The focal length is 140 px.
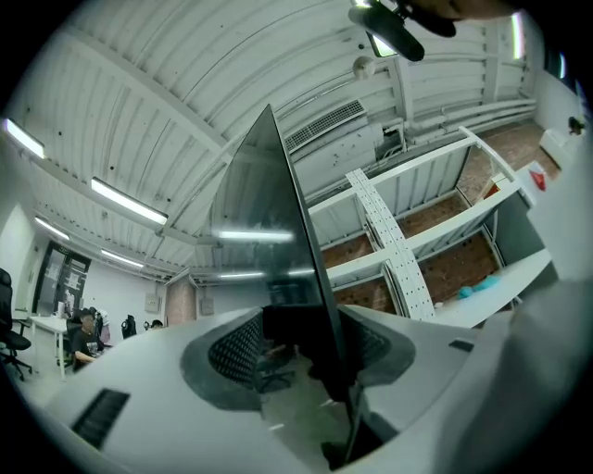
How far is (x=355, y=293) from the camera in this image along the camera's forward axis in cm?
113.9

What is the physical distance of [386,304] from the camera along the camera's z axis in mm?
972

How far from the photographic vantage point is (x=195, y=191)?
1.710 meters

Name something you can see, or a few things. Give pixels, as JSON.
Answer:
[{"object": "thin panel", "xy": [279, 242]}]

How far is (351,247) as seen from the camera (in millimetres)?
1315

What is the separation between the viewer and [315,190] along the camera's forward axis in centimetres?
165.8

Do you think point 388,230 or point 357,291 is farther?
point 357,291

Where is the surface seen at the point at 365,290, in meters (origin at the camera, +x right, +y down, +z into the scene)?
(0.616, 0.468, 1.104)

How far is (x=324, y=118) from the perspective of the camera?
1031mm

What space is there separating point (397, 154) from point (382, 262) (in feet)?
4.690

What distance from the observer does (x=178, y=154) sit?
119.5 cm

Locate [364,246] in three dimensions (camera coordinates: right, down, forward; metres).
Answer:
(0.663, 0.092, 1.250)

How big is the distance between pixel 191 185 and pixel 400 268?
228.3 centimetres

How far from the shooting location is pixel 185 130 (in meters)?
1.020

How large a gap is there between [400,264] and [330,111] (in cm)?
135.9

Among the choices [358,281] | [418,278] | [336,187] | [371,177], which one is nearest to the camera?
[418,278]

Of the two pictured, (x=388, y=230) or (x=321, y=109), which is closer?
(x=388, y=230)

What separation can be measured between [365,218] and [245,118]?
59.90 inches
